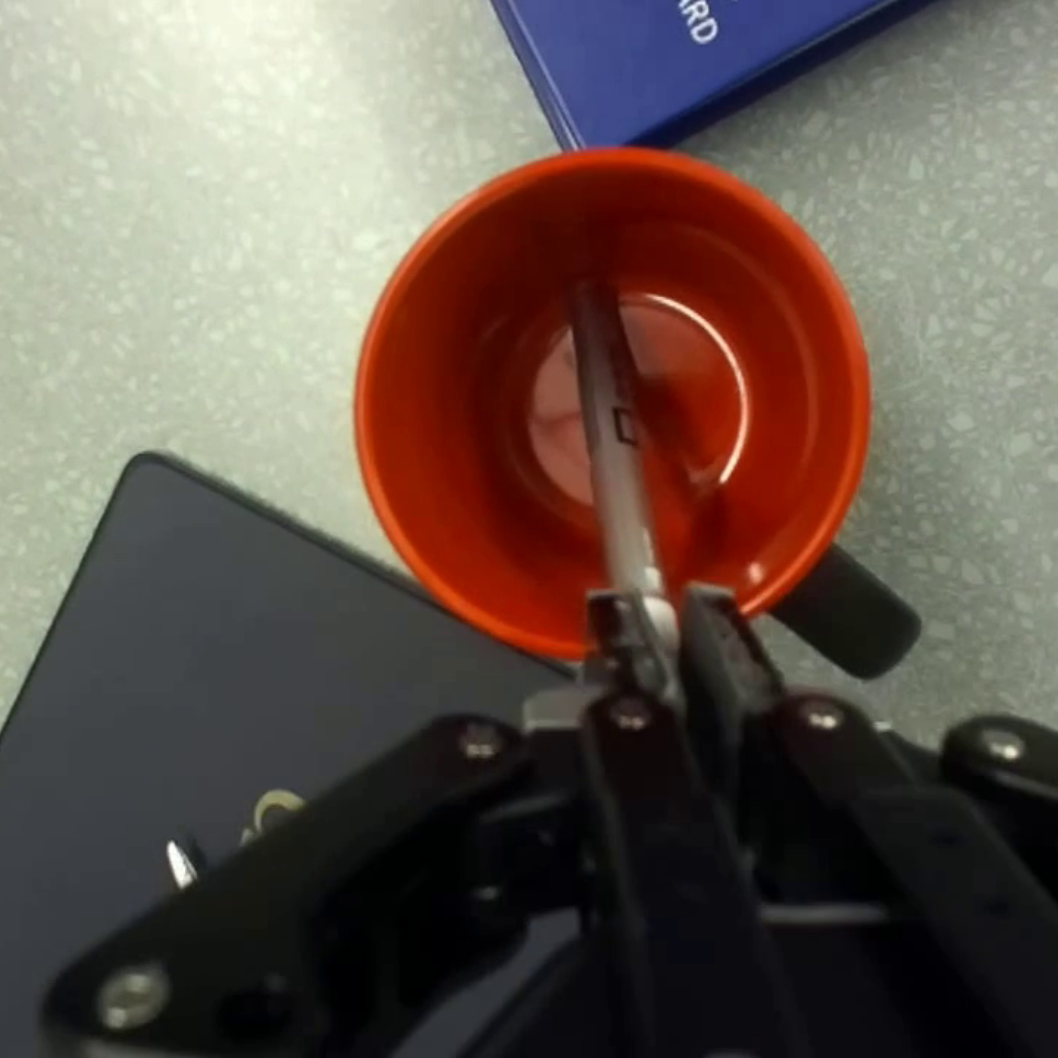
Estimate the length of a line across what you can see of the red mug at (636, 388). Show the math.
Real size ≈ 8.7 cm
Endpoints: (359, 459), (860, 332)
Size in pixels = √((860 − 359)² + (459 − 332)²) = 517 px
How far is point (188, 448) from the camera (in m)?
0.29
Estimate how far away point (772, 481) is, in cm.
21.9
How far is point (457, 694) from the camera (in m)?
0.28
